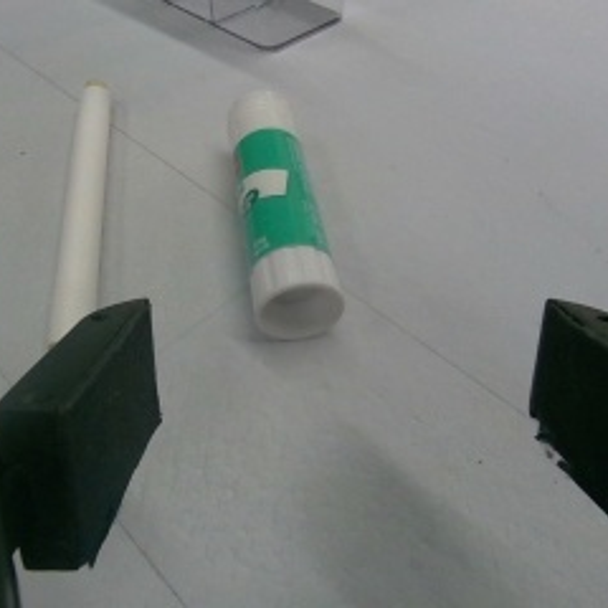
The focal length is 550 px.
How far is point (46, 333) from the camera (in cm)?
16.4
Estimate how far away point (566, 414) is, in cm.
9.0
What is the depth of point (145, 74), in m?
0.26
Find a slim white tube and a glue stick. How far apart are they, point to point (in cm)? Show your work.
Slim white tube: at (74, 302), depth ≈ 16.0 cm
Glue stick: at (297, 300), depth ≈ 14.8 cm
Gap across the image ≈ 6.5 cm
Depth gap = 16.0 − 14.8 = 1.2 cm
Straight-line distance = √(gap across the image² + depth gap²) = √(6.5² + 1.2²) = 6.6 cm
